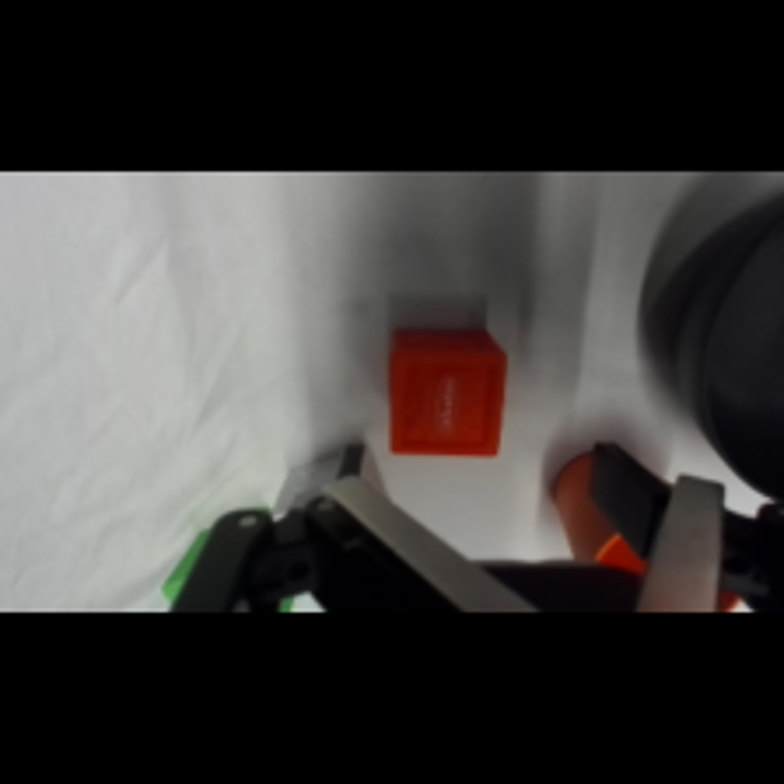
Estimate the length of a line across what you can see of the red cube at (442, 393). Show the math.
Real span ≈ 5.6 cm
Opposite edges: (390, 393), (502, 393)
Span in the image = 502 − 390 = 112 px
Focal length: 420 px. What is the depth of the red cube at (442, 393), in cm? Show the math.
Distance from the camera = focal length × real span ÷ span in the image = 420 × 5.6 ÷ 112 = 21.0 cm
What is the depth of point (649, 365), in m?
0.254
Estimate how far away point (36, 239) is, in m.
0.238
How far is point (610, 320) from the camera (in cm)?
24.5
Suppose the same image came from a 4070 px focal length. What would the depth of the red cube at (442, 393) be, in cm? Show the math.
Distance from the camera = focal length × real span ÷ span in the image = 4070 × 5.6 ÷ 112 = 203.5 cm
